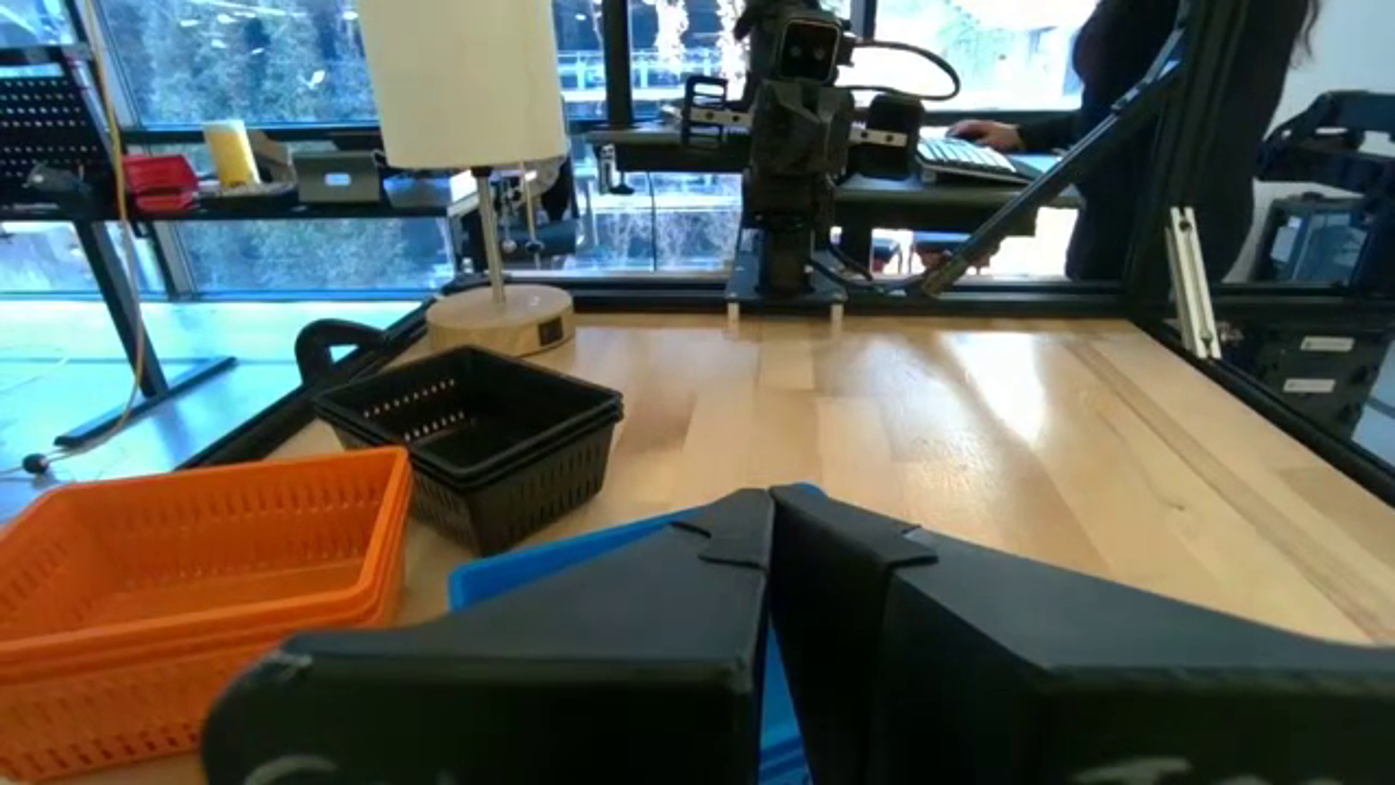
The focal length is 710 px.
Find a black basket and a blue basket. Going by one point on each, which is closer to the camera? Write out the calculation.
Black basket: pixel (539, 450), depth ≈ 39.8 cm
Blue basket: pixel (491, 576), depth ≈ 28.3 cm
Depths: 28.3 < 39.8
Answer: blue basket
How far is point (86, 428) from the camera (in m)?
2.314
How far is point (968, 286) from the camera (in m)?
0.818
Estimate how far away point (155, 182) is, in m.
1.826
